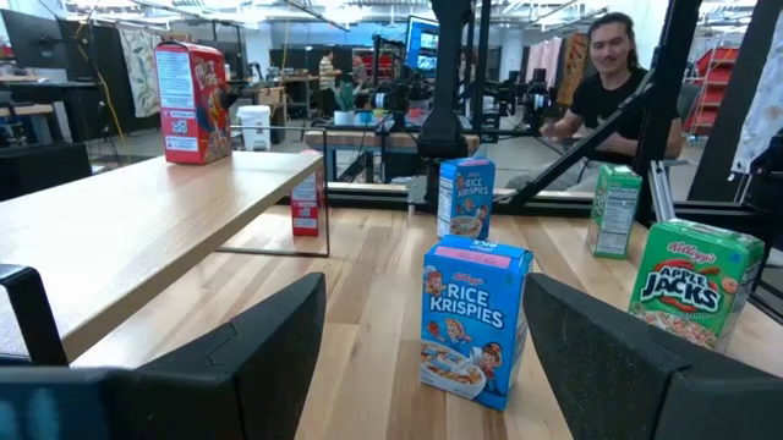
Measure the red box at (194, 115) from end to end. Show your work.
True size ~ 12.3 cm
Opposite edges: (188, 44), (199, 163)
Size in the image = sqrt((199 - 188)**2 + (163 - 44)**2) = 120 px
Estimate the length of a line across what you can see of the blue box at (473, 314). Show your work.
True size ~ 12.9 cm
Opposite edges: (468, 398), (479, 240)
Size in the image = sqrt((479 - 468)**2 + (398 - 240)**2) = 158 px
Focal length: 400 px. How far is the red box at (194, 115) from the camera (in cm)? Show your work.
Distance = focal length * true size / size in the image = 400 * 12.3 / 120 = 41.0 cm
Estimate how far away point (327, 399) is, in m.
0.320
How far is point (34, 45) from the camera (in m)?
3.447
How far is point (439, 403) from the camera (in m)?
0.317
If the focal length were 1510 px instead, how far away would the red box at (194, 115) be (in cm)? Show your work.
Distance = focal length * true size / size in the image = 1510 * 12.3 / 120 = 154.8 cm
